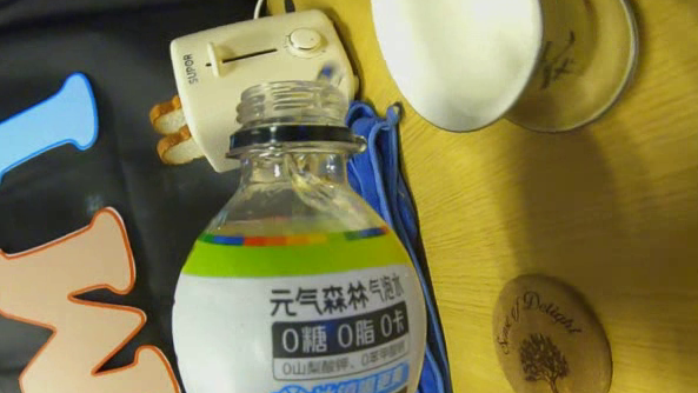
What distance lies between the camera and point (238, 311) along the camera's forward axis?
0.06 metres

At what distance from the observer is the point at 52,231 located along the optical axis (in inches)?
17.03

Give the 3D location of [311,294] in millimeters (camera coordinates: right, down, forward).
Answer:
(-7, 20, 66)

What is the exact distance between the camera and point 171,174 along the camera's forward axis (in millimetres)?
500

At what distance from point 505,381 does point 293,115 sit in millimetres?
228

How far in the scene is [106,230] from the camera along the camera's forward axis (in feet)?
1.49

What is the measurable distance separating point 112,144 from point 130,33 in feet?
0.81

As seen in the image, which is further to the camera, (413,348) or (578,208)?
(578,208)

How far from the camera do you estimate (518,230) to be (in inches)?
7.35

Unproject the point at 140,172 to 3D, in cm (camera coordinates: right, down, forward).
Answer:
(-29.8, -5.1, 48.8)

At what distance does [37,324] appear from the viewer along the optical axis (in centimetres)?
38.8

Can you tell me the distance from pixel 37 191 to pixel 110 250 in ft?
0.58

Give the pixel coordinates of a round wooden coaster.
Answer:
(552, 348)

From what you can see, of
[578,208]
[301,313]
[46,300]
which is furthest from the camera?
[46,300]

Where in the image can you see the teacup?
(458, 17)

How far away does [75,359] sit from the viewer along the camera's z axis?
1.276 ft

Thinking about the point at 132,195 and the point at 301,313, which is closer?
the point at 301,313

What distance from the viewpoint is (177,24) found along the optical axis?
55.1 centimetres

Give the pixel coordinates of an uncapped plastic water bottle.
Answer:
(299,340)

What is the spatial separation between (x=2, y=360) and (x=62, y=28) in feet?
2.23
